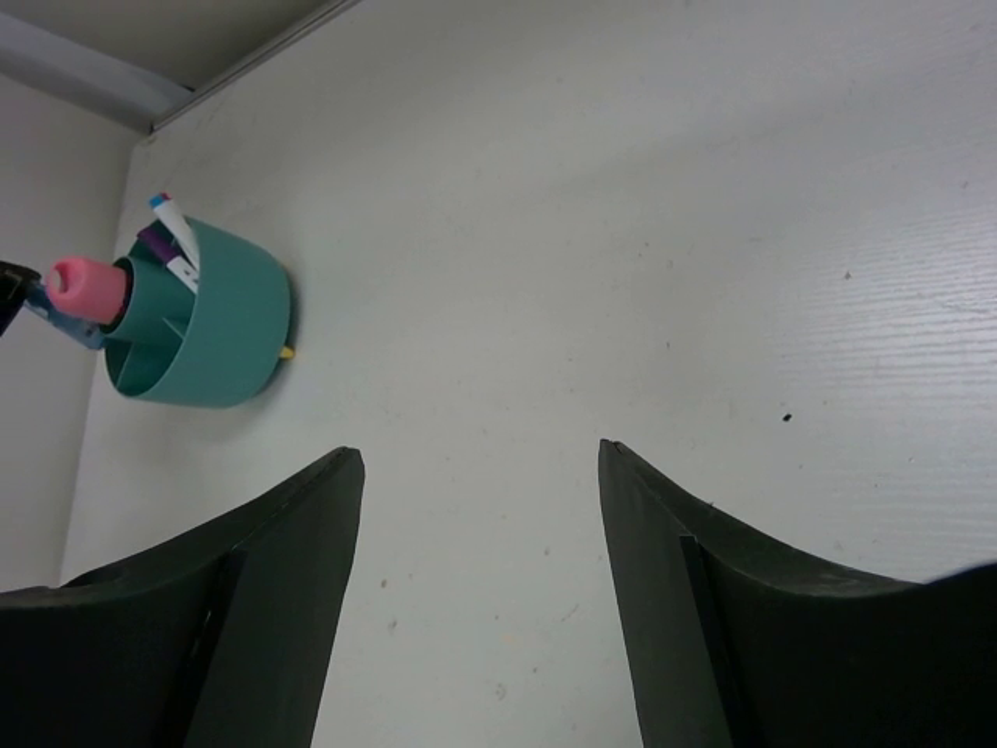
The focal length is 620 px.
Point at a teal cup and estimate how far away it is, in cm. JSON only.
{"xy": [181, 349], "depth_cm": 42.5}
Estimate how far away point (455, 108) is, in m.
0.446
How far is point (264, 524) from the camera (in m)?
0.095
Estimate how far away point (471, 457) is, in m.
0.381
